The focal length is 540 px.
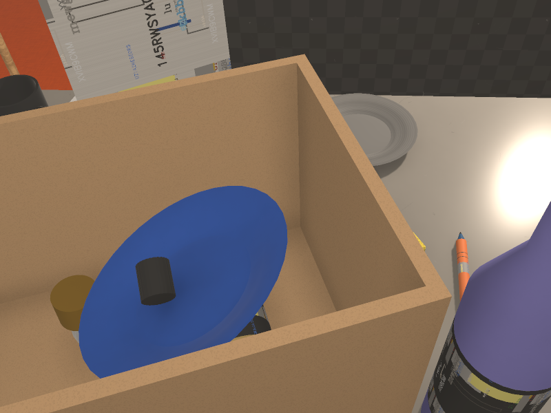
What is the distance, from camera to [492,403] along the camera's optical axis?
1.172 feet

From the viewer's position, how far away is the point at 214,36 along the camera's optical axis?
618 mm

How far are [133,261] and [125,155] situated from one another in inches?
3.70

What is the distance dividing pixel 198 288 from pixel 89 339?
3.61 inches

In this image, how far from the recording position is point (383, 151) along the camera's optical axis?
695 millimetres

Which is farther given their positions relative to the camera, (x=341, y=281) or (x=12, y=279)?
(x=12, y=279)

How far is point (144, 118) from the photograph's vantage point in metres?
0.461

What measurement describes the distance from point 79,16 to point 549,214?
1.524 ft

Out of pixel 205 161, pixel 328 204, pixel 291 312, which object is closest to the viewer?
pixel 328 204

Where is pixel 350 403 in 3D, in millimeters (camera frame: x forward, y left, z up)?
(373, -52, -135)

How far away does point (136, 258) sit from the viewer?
1.575 ft

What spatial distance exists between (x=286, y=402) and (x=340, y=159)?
17.7cm

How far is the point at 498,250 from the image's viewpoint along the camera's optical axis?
23.30 inches

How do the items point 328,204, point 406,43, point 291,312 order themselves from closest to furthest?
point 328,204 < point 291,312 < point 406,43

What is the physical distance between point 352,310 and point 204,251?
7.49 inches

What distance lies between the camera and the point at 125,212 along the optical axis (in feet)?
1.742

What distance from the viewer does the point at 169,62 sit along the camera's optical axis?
61.4cm

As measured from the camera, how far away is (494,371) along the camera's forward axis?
1.090 ft

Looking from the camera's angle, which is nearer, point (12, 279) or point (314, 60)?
point (12, 279)

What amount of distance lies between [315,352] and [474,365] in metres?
0.113

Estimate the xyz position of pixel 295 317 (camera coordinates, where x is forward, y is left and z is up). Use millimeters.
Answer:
(545, -20, -111)

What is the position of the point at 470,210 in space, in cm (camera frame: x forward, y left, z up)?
(63.2, -22.6, -0.5)
